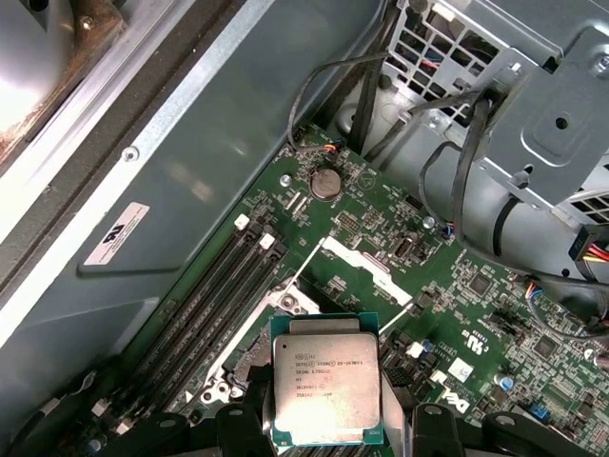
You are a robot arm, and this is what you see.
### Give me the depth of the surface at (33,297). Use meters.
Approx. 0.108 m

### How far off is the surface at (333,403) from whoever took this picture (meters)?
Approx. 0.150 m

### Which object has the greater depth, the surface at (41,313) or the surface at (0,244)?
The surface at (41,313)

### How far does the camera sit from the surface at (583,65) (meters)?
Approx. 0.174 m

